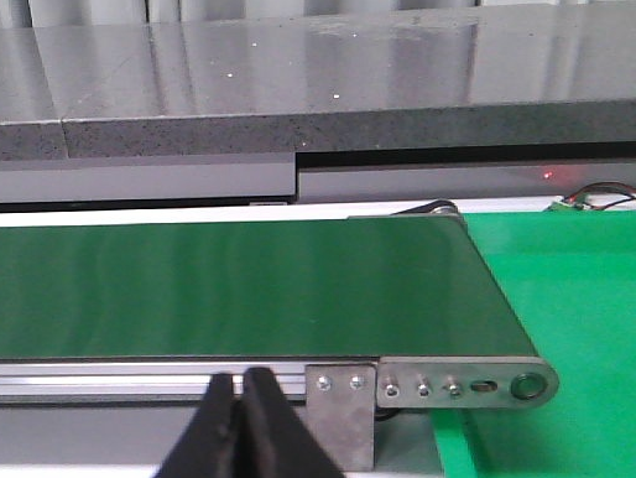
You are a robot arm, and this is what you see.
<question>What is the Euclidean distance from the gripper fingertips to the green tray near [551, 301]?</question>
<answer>39.0 cm in a straight line.</answer>
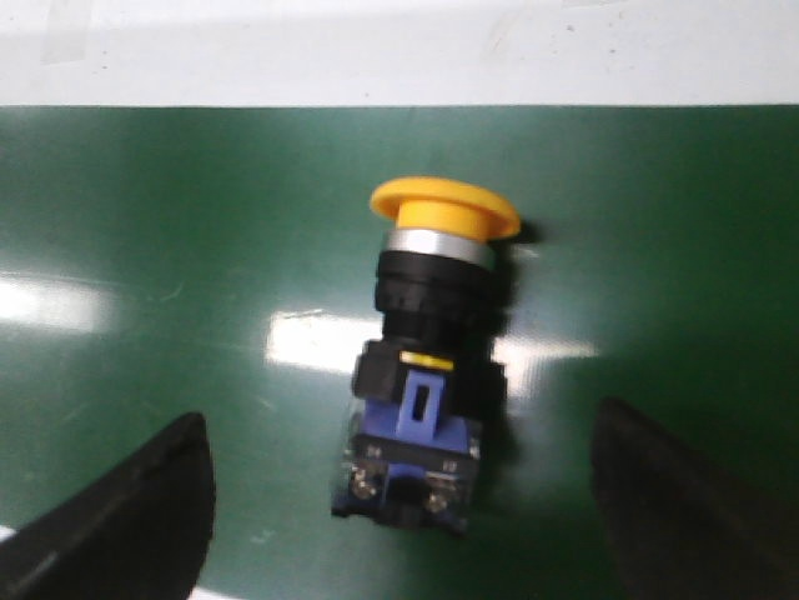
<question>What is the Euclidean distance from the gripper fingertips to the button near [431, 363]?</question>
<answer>2.9 cm in a straight line.</answer>
